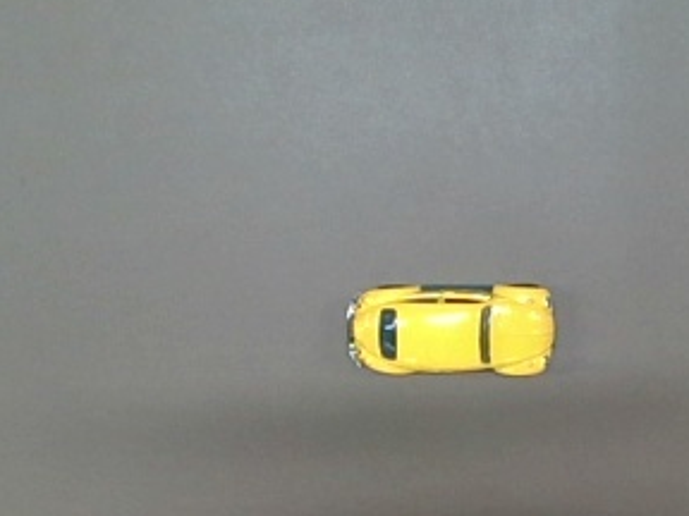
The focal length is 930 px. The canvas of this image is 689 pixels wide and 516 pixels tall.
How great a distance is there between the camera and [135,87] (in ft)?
1.691

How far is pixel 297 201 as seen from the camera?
1.673 feet

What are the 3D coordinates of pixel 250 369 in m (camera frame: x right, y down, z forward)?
(-0.052, 0.062, 0.516)

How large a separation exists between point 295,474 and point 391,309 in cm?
11.5

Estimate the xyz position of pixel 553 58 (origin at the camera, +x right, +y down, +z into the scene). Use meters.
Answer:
(0.110, -0.103, 0.493)

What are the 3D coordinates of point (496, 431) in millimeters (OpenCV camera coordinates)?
(84, 96, 504)

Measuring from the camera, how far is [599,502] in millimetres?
499

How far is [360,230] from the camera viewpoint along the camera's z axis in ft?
1.664

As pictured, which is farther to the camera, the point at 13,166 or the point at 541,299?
the point at 13,166

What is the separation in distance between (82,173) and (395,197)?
0.169 meters

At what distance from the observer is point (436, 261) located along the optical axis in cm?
50.4

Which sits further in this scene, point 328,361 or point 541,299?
point 328,361

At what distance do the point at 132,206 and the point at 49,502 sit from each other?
0.176 metres

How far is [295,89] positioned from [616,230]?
0.610 feet

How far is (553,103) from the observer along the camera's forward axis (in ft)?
1.619

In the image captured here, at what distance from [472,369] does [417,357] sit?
0.029 meters

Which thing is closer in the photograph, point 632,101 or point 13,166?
point 632,101

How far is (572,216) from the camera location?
1.624 feet

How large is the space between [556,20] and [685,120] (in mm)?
86

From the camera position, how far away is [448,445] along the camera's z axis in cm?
50.7

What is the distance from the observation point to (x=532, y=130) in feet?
1.625
